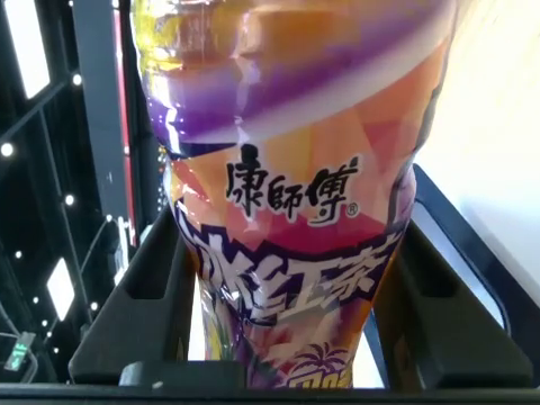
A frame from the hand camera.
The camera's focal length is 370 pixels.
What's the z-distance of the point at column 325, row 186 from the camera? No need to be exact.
68 mm

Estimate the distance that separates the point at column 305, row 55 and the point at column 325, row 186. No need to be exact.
23 mm

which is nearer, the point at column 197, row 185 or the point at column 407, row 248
The point at column 197, row 185

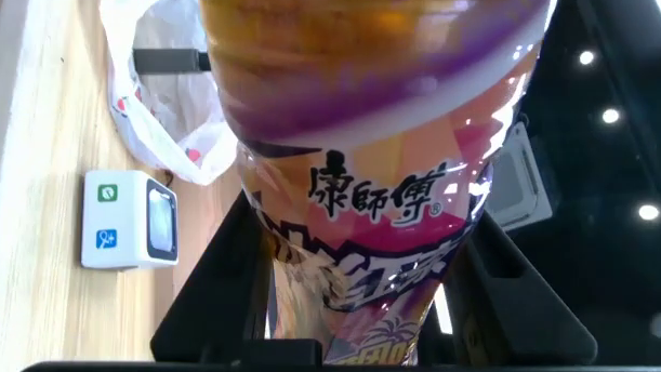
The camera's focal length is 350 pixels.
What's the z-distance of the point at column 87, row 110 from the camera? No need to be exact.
378 mm

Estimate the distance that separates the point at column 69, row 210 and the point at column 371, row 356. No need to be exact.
338 mm

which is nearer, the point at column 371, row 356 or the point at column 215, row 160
The point at column 371, row 356

